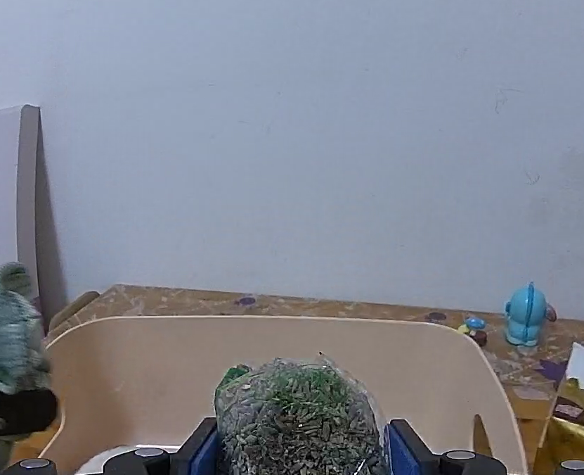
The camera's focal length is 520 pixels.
Estimate the distance between the camera and the spot at pixel <304, 388>.
Around 0.131 meters
The spot at pixel <367, 67> and the spot at pixel <128, 186>: which is further from the camera?
The spot at pixel <128, 186>
Need depth of the spot at pixel <509, 153> from the camera.
Around 0.579 meters
Is it more than 0.3 meters from the camera to the spot at pixel <456, 215>? Write 1 for yes and 0 for no.
1
Given 0.2 meters, is the spot at pixel <504, 341> nearer the camera than that? Write 1 for yes and 0 for no.
0
Judge whether the spot at pixel <126, 406> lies more than 0.2 meters away from the camera. Write 1 for yes and 0 for no.
1
Determine the distance from the spot at pixel <509, 153> to the spot at pixel <128, 186>.
Around 0.506 meters
